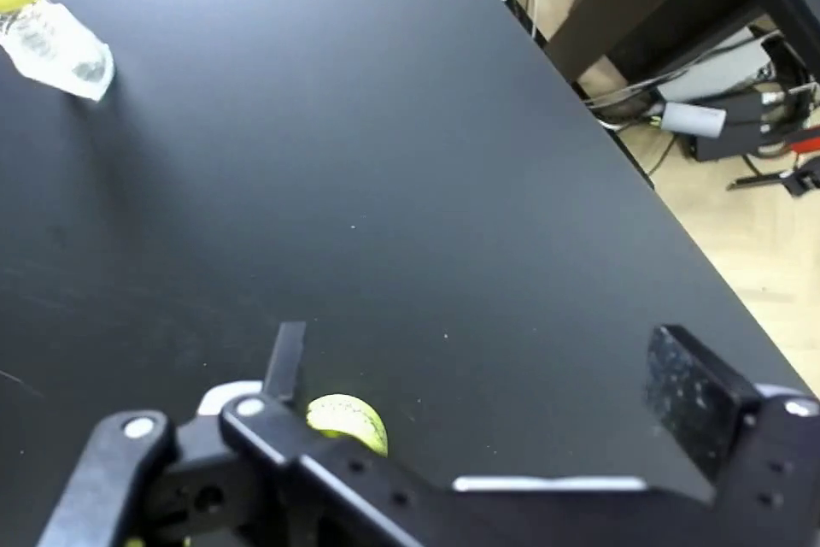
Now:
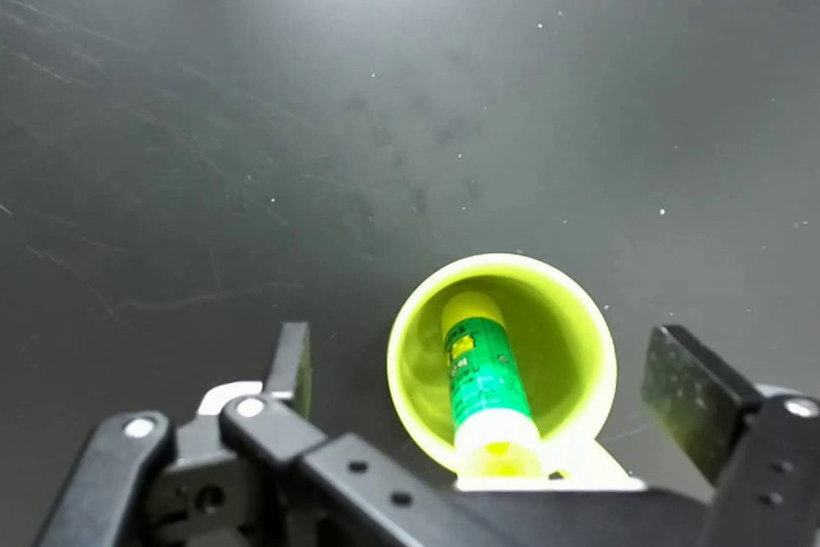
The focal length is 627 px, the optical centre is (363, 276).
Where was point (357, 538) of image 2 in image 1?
on the gripper
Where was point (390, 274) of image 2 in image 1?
hidden
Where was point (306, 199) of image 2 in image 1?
[226, 361]
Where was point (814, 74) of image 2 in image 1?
[530, 233]
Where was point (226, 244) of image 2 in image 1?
[183, 396]
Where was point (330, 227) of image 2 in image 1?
[244, 376]
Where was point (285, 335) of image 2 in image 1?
on the gripper
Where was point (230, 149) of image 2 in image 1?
[173, 337]
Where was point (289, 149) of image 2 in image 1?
[210, 331]
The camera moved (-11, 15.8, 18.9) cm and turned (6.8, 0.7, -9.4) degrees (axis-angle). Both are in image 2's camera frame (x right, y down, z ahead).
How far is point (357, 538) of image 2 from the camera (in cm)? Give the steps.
Same point in image 1: it moves with the camera, so can't triangulate
Depth ≈ 8.4 cm
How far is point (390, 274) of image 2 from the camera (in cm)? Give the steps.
Same point in image 1: hidden, so can't triangulate
Depth ≈ 33.6 cm
